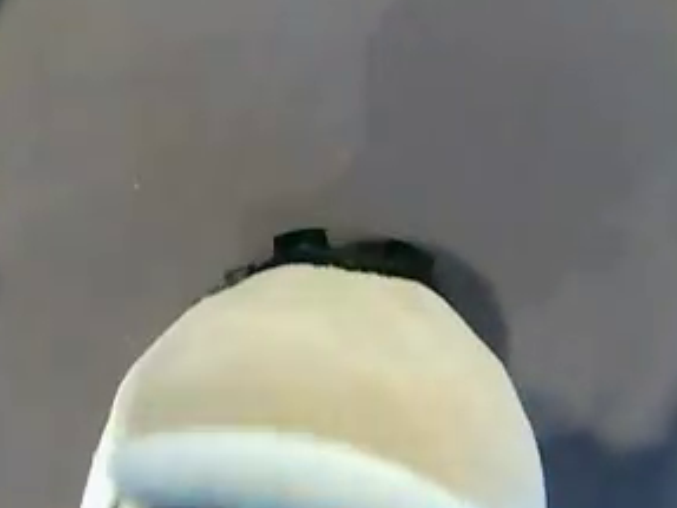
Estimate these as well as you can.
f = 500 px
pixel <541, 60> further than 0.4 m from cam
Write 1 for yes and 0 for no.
0
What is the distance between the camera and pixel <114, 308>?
About 0.155 m
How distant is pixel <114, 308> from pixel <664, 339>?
About 0.198 m
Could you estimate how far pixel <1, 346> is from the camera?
About 0.152 m
